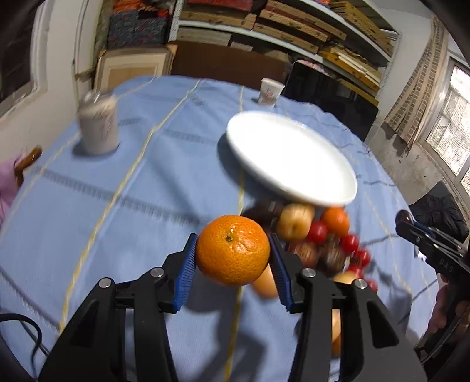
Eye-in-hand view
Compute the depth of the white plate in camera coordinates. In m, please. A rough figure will do. approx. 0.31 meters
How far back from the lens is the cloth, in m? A rough figure will do. approx. 0.19 meters
Range to the paper cup, in m? A rough figure will do. approx. 0.47 meters
How wide does the orange measure, in m? A rough figure will do. approx. 0.04 meters
Which is the far one, the can or the orange? the can
